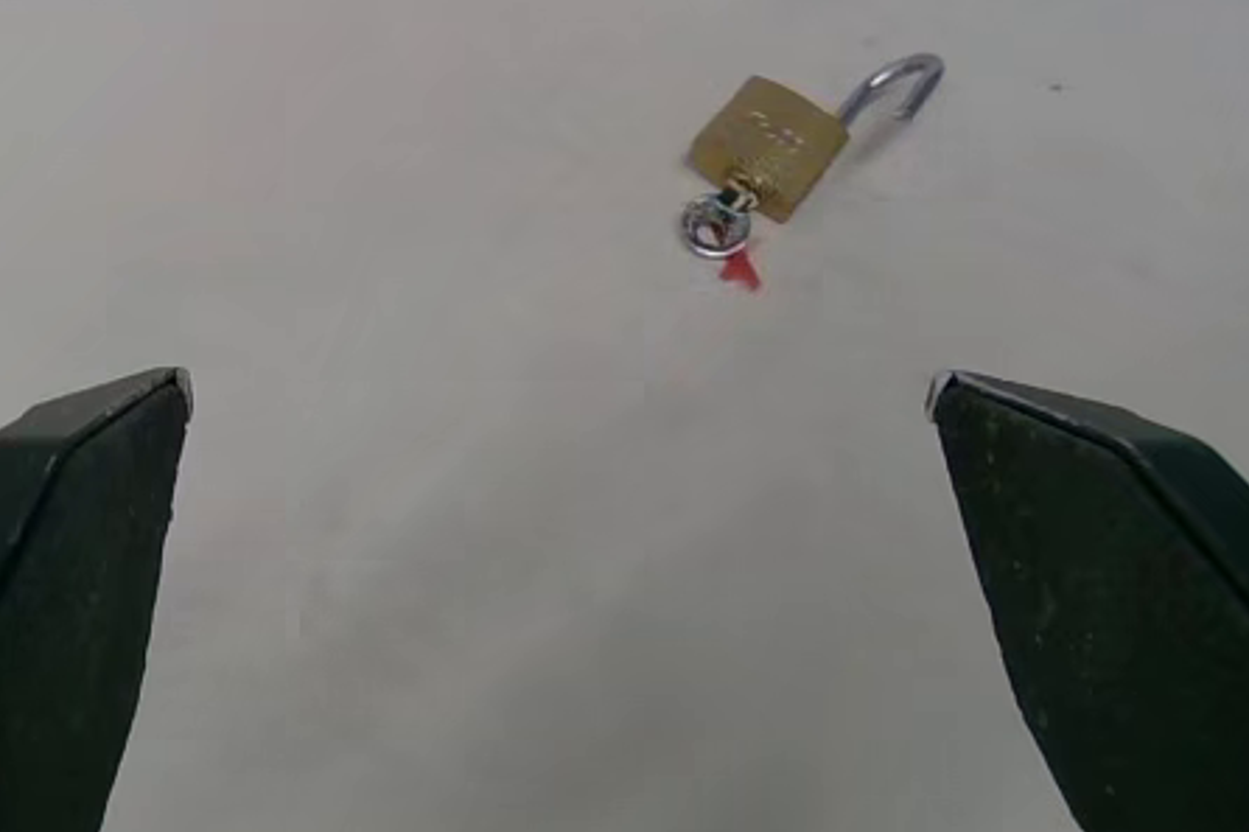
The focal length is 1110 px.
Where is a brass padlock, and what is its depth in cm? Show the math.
Position in the image: (774, 141)
Edge pixels: (754, 79), (825, 166)
Size in pixels = √((825 - 754)² + (166 - 79)²) = 112 px
Actual size ≈ 2.3 cm
Distance = focal length × actual size / size in pixels = 1110 × 2.3 / 112 = 22.8 cm
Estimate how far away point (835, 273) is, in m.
0.203
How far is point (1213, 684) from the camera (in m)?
0.066
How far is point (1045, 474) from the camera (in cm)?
8.5
